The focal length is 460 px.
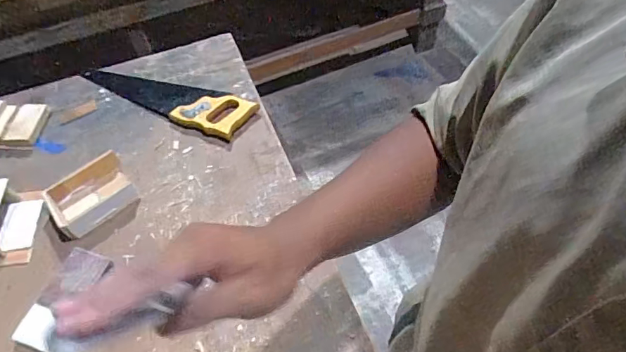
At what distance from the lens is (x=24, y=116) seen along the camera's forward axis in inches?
35.15

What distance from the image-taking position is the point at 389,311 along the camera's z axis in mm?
1429

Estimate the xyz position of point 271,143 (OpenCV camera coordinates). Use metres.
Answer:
(-0.077, -0.059, 0.850)

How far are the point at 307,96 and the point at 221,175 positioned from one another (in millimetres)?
1158

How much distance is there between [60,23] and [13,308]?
3.141ft

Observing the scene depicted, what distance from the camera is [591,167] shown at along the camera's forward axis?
228mm

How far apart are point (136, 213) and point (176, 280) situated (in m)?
0.55

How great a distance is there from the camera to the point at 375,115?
6.386 ft

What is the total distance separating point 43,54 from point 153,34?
33.6cm

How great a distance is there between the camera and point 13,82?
1.48 m

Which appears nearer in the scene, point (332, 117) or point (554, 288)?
point (554, 288)

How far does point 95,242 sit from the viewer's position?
0.74 m

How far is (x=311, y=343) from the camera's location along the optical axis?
0.65 m

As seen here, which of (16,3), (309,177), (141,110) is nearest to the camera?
(141,110)

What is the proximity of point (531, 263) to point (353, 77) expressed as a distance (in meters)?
1.82

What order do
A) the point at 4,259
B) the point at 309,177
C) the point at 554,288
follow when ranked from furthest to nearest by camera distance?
the point at 309,177 → the point at 4,259 → the point at 554,288

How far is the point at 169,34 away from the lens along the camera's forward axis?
155.4cm

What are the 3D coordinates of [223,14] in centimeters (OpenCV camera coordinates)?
(-30.5, -54.9, 157.6)

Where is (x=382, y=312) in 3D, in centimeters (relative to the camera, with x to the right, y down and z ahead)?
(21.6, 42.0, 142.9)

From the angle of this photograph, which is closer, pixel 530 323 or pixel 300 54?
pixel 530 323

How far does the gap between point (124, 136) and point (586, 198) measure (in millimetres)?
818

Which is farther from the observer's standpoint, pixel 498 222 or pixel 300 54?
pixel 300 54

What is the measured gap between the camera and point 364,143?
189.6 cm
